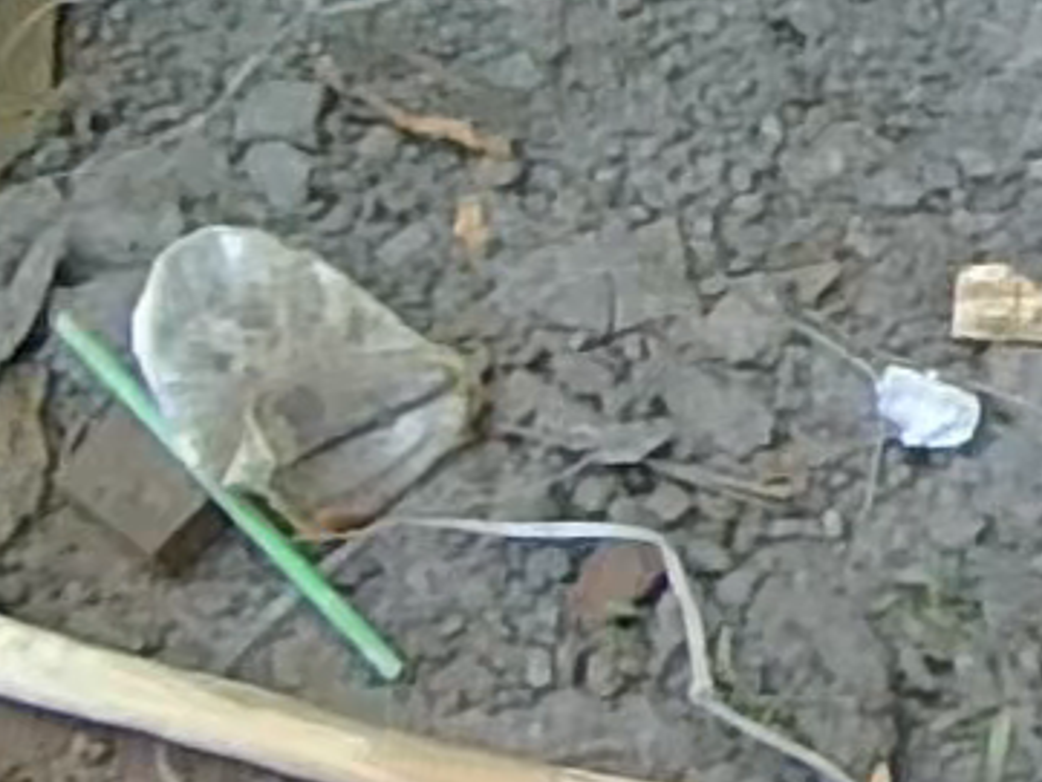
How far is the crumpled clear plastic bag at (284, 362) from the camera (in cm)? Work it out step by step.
Endpoints: (148, 268), (435, 468)
Actual size: about 14.0 cm
Apparent size = sqrt((435 - 148)^2 + (468 - 268)^2) = 350 px
Focal length: about 1910 px
Distance from the camera = focal length * actual size / apparent size = 1910 * 14.0 / 350 = 76.4 cm
